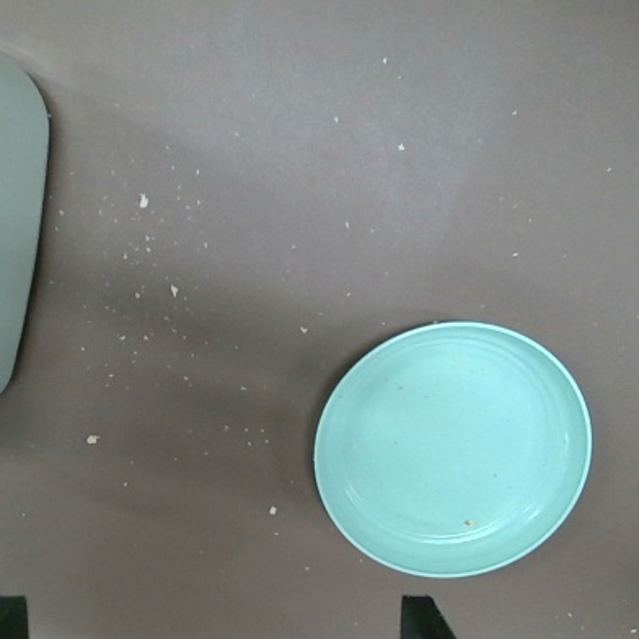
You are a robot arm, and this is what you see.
Question: If the camera rolled a full turn around its lens axis, which side of the image would the blue plate seen at (x=455, y=432) be on, right or left?
(A) right
(B) left
Answer: (A)

Question: Would the blue plate seen at (x=455, y=432) get closer to the centre if the camera's view shifted left?
(A) no
(B) yes
Answer: (A)

